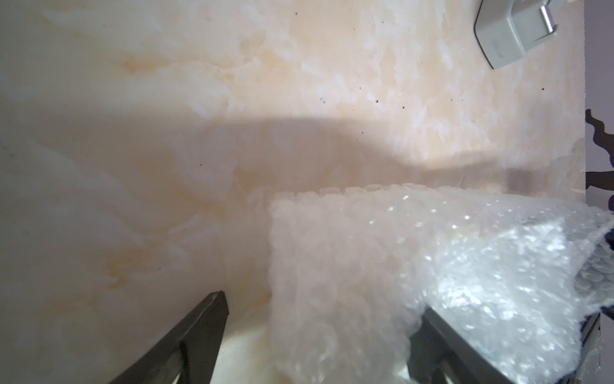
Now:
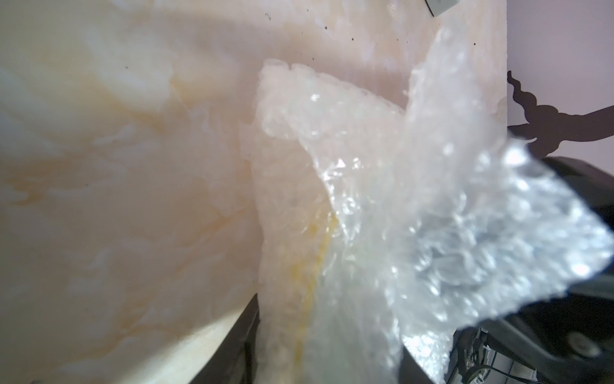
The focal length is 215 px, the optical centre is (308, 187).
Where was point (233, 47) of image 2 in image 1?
[289, 134]
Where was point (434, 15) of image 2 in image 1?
[494, 68]
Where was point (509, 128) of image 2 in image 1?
[587, 174]
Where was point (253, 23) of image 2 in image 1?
[308, 109]
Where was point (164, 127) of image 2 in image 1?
[225, 213]
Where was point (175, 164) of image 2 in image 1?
[230, 245]
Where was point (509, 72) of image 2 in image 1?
[588, 111]
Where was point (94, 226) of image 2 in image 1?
[160, 304]
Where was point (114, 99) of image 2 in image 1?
[188, 193]
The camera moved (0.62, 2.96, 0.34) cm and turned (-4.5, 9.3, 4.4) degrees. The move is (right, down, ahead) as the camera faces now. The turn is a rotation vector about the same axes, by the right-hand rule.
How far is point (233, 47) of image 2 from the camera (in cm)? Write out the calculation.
Match in image 1: (289, 134)
Lens distortion: small, but non-square pixels can throw off triangulation
Depth by eye: about 10.2 cm
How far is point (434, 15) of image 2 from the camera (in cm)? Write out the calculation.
Match in image 1: (494, 68)
Lens distortion: small, but non-square pixels can throw off triangulation
Depth by eye: about 22.9 cm
